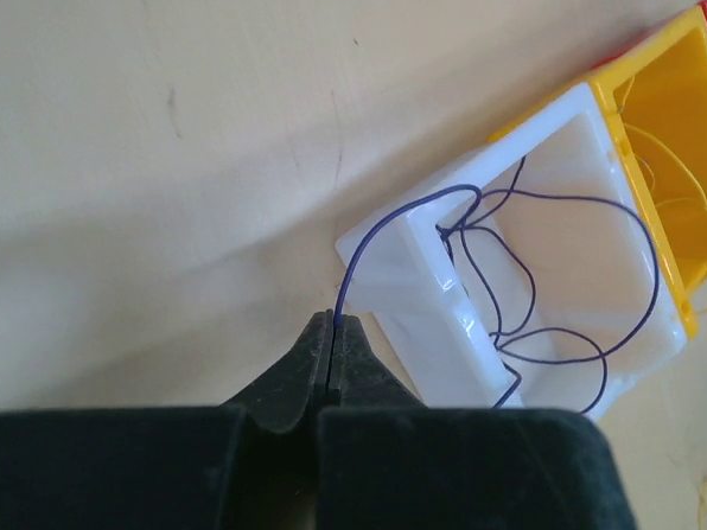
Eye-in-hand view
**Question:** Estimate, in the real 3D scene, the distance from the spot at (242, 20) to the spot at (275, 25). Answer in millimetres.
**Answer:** About 16 millimetres, straight-line.

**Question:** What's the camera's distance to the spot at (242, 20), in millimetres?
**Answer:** The camera is 209 millimetres from the spot at (242, 20).

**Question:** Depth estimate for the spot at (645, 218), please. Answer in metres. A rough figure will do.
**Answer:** It's roughly 0.22 metres from the lens.

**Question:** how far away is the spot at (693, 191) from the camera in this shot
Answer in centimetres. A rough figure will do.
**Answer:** Looks like 30 centimetres.

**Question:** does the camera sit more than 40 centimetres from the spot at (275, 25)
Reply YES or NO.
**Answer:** NO

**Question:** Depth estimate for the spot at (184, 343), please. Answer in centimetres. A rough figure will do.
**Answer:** I'd estimate 19 centimetres.

